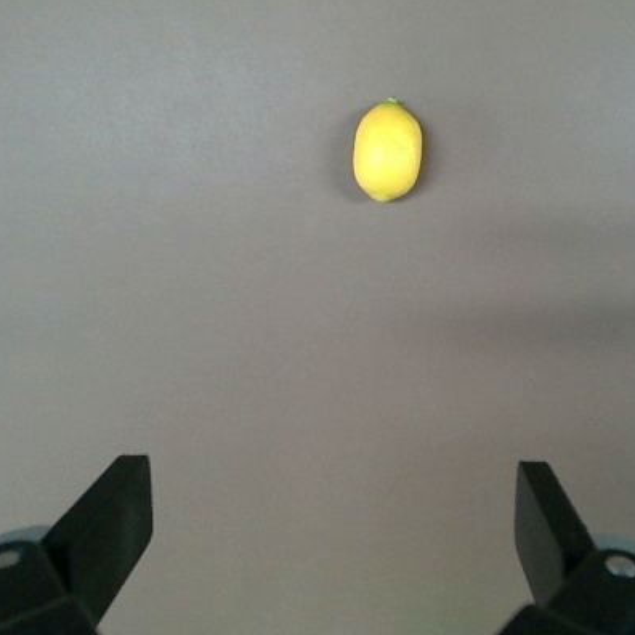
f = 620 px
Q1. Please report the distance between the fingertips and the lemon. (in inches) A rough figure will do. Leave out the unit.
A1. 16

